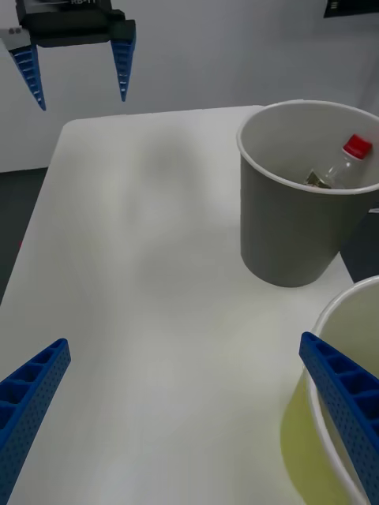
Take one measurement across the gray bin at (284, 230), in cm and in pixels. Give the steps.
Physical size ≈ 28.2 cm
Opposite edges: (308, 101), (308, 283)
Size in pixels = 283 - 101 = 182 px
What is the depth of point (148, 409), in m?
0.416
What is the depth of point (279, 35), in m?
1.546
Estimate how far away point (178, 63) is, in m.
1.594
